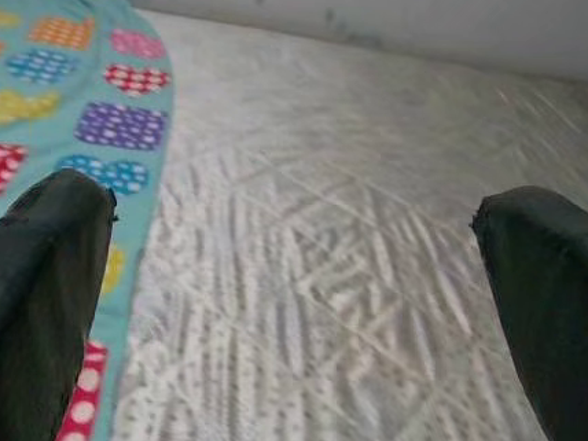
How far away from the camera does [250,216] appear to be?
2.397 feet

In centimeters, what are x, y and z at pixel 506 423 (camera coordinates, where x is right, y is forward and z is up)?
(20.5, 58.0, -19.7)

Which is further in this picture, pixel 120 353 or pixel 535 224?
pixel 120 353

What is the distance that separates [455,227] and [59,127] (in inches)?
23.31

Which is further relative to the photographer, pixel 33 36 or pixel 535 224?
pixel 33 36

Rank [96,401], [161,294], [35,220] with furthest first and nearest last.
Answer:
1. [161,294]
2. [96,401]
3. [35,220]

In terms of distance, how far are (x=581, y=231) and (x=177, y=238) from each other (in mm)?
608

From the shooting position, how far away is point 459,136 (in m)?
1.07

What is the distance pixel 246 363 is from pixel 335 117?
0.59m

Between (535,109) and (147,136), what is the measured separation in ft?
2.96

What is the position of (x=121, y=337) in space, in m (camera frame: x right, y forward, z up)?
(-0.165, 0.532, -0.111)

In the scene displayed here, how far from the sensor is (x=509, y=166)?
102.4 centimetres

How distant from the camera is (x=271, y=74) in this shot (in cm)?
110.4

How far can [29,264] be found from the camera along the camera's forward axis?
66 mm

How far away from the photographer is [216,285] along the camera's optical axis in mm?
621

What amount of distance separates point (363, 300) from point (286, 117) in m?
0.42

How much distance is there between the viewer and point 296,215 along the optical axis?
0.76 metres

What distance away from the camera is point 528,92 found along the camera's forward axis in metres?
1.36

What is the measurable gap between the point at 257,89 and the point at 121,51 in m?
0.27

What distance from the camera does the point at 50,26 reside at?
40.25 inches

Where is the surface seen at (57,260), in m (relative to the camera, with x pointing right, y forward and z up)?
(-0.031, 0.071, -0.005)

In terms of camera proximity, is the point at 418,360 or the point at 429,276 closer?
the point at 418,360

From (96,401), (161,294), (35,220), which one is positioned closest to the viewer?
(35,220)
